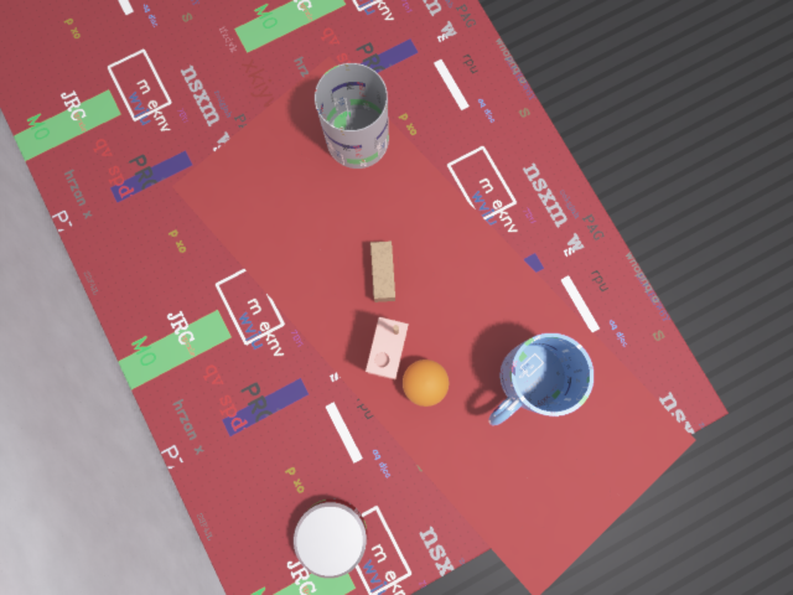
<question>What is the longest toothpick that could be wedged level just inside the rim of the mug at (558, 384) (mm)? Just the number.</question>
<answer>83</answer>
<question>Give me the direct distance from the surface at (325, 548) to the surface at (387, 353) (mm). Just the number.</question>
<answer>239</answer>
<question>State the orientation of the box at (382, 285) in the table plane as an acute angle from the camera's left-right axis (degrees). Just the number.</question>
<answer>86</answer>
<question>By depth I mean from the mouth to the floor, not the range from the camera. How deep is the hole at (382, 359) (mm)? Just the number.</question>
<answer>9</answer>
